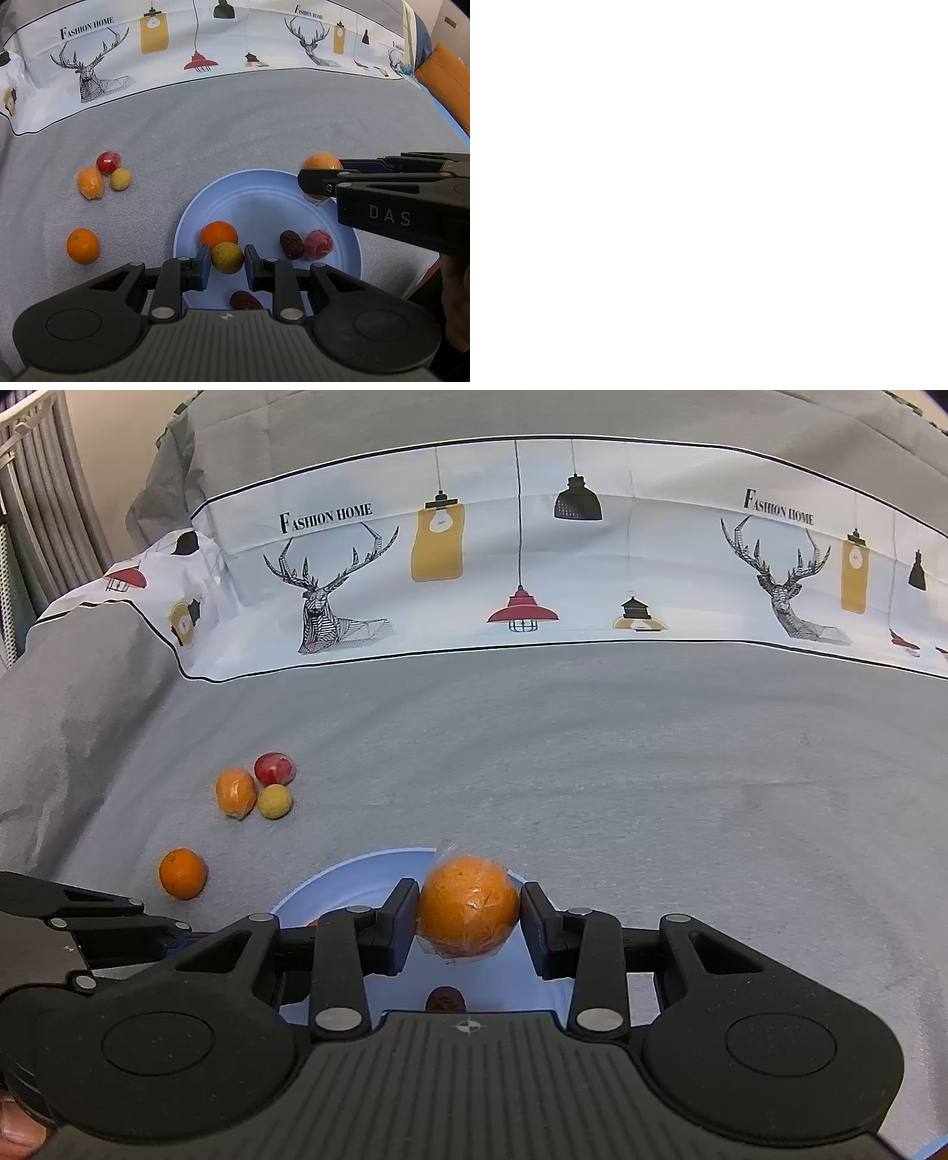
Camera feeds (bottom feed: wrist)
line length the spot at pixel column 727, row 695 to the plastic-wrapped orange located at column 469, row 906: 36cm.
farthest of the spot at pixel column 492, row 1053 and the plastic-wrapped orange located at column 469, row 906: The plastic-wrapped orange located at column 469, row 906.
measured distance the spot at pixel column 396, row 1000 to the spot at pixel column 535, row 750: 21cm.
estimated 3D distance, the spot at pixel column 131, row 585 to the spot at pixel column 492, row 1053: 63cm.
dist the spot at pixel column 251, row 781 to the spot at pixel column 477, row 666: 24cm.
